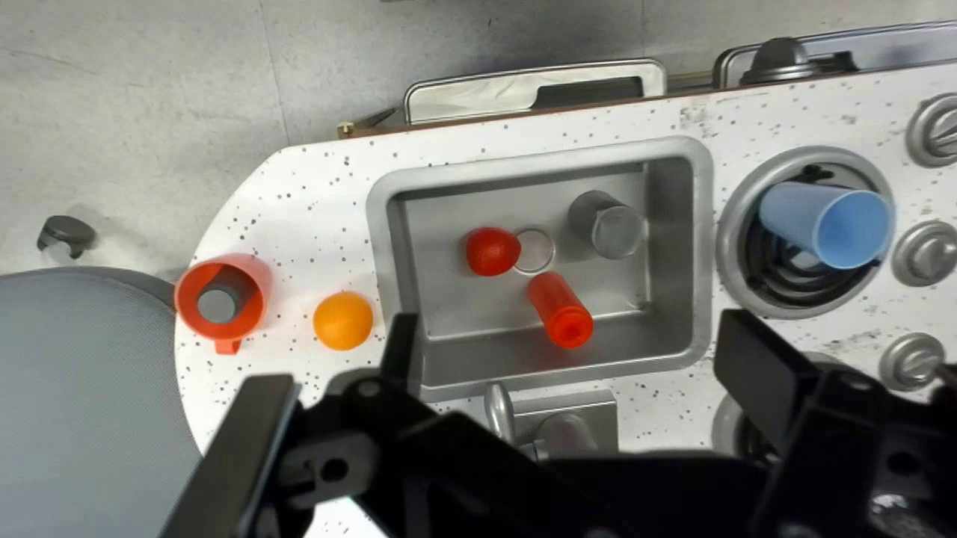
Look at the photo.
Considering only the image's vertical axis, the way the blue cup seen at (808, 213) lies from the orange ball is up.
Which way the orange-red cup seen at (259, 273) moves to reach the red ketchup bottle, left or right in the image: right.
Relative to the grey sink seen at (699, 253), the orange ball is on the left in the image.
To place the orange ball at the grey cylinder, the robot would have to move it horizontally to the right in the image.
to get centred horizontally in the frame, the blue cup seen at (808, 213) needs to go left.
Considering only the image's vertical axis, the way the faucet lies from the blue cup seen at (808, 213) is down.
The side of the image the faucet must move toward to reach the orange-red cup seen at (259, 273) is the left.
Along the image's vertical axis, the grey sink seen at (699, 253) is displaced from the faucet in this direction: up.
